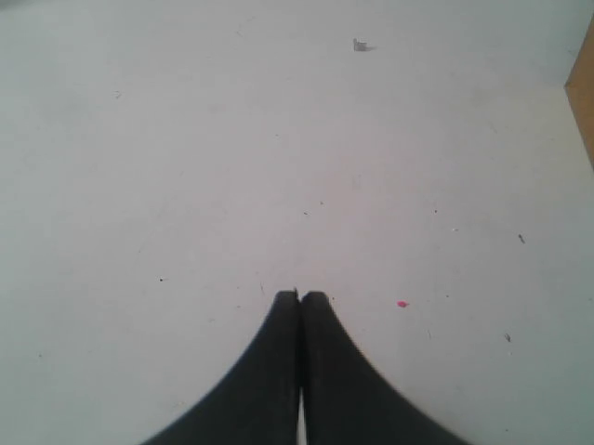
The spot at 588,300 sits 260 millimeters from the camera.
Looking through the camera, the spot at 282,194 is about 335 millimeters away.
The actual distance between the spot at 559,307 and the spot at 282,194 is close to 186 millimeters.
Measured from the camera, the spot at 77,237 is 317 millimeters away.
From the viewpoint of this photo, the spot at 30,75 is 493 millimeters away.
